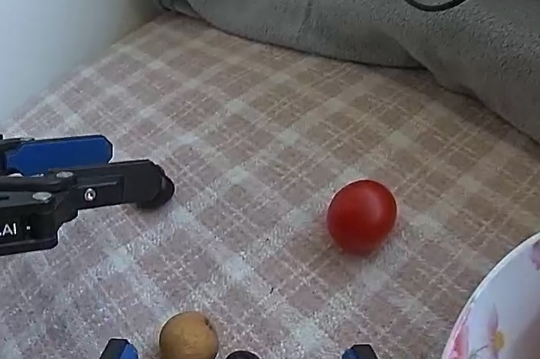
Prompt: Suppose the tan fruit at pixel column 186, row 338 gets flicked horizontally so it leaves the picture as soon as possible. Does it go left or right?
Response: Left

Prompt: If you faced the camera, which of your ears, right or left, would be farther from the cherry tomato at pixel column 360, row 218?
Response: Right

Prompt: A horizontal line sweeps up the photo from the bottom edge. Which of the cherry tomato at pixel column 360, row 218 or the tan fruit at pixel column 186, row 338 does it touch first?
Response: The tan fruit

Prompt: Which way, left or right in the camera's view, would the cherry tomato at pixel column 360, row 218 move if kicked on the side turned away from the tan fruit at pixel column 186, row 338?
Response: Left

